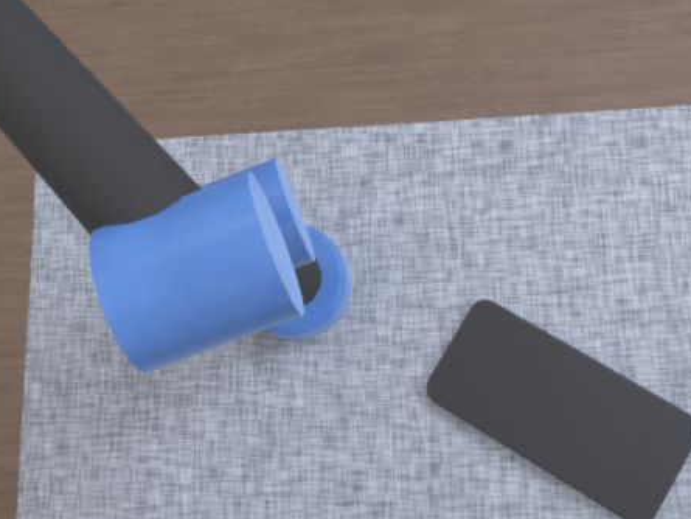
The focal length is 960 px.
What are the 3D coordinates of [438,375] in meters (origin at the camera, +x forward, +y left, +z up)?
(0.596, -0.057, -0.071)

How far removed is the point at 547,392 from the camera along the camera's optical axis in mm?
587

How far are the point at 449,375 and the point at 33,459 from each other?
0.277 meters

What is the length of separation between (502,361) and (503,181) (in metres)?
0.117

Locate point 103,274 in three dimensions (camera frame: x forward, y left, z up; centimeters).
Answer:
(30.9, 7.9, -0.5)

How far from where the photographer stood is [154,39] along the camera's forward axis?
150.6 cm

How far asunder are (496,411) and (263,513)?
0.518 ft

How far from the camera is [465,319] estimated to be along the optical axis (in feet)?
1.974

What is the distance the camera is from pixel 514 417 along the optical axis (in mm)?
586

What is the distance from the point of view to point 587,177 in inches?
24.25

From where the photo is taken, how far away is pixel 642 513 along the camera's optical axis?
22.35 inches

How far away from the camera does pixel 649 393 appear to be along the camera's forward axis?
22.82 inches

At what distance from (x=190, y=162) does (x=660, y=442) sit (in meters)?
0.347

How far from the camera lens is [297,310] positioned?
0.320 meters
